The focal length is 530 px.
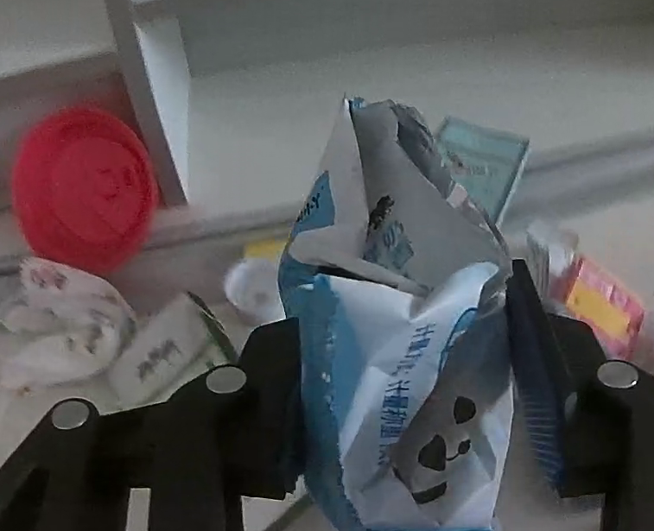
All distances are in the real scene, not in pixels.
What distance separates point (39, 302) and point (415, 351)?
231 mm

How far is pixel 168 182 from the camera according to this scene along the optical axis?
0.920ft

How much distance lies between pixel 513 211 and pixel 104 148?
22.3 cm

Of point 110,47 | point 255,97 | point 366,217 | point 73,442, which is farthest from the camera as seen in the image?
point 255,97

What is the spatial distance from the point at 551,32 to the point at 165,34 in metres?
0.327

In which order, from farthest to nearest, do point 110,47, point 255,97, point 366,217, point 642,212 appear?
point 255,97, point 642,212, point 110,47, point 366,217

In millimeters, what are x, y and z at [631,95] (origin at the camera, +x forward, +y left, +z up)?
(338, -228, 122)

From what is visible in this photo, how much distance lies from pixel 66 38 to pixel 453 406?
0.244m

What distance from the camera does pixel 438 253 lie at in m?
0.095

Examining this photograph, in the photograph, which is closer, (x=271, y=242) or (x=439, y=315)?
(x=439, y=315)

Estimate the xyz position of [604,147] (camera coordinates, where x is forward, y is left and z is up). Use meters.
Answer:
(0.304, -0.179, 0.072)

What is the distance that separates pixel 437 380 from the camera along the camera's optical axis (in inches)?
3.59

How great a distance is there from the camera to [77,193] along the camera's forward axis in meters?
0.266

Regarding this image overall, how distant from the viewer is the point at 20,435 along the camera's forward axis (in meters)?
0.210

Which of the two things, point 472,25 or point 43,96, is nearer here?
point 43,96

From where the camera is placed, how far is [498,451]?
91mm

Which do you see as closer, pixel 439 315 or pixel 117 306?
pixel 439 315

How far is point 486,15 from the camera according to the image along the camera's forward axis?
0.389 meters

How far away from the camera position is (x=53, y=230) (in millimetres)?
265

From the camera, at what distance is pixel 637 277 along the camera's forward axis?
24.0 centimetres

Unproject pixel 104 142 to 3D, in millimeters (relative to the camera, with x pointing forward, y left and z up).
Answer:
(258, 119, 58)

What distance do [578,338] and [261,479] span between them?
0.187 feet

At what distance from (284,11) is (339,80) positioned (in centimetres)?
6.7
